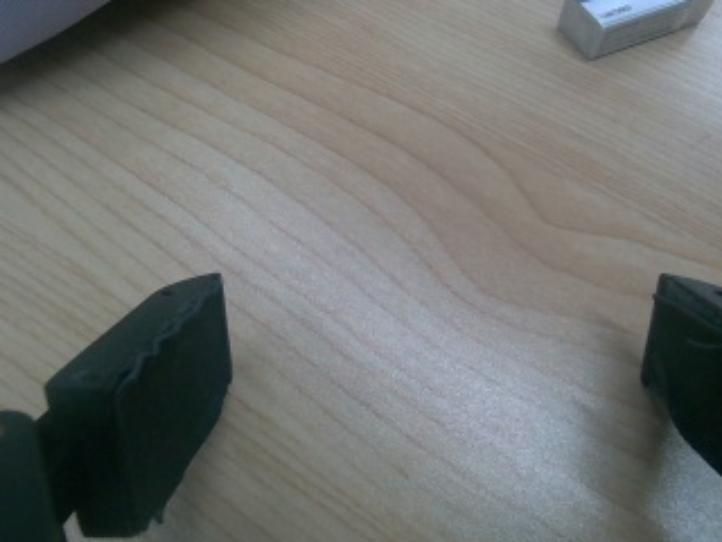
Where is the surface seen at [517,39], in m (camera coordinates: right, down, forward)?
(0.048, -0.070, 0.145)

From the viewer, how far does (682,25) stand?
5.58 inches

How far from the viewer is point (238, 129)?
5.27 inches

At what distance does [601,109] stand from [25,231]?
0.494 ft

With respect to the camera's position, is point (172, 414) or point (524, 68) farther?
point (524, 68)

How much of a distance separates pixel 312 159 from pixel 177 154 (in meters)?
0.036

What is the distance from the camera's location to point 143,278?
114mm

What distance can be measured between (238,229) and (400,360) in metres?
0.050

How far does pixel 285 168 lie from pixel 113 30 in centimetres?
8.1

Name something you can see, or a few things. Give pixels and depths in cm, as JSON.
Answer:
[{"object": "eraser", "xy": [630, 21], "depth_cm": 13.2}]

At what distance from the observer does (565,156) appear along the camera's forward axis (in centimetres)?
12.3

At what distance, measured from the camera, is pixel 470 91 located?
0.447 ft

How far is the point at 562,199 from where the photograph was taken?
4.61 inches

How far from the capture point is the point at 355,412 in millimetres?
96

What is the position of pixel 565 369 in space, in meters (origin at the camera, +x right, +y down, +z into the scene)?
(0.042, 0.020, 0.097)

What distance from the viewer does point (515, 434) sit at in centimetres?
9.2

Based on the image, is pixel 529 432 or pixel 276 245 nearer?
pixel 529 432

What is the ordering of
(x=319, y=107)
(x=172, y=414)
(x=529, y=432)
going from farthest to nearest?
(x=319, y=107) > (x=529, y=432) > (x=172, y=414)
